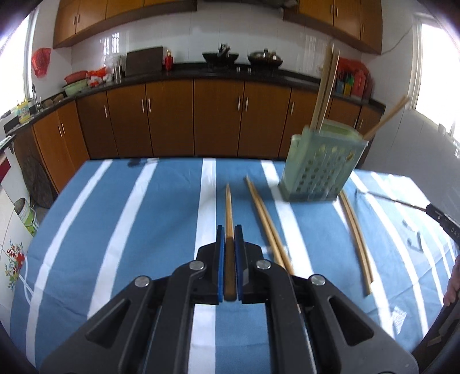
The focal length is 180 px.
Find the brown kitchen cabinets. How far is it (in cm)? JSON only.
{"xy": [218, 115], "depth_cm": 131.9}
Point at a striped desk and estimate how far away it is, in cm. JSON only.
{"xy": [109, 219], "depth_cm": 24.6}
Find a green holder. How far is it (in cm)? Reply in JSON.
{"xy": [319, 170], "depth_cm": 26.8}
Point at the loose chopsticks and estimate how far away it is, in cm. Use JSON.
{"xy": [267, 224], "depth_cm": 26.8}
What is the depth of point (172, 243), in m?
0.23
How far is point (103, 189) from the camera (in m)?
0.30
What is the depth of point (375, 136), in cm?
143.9
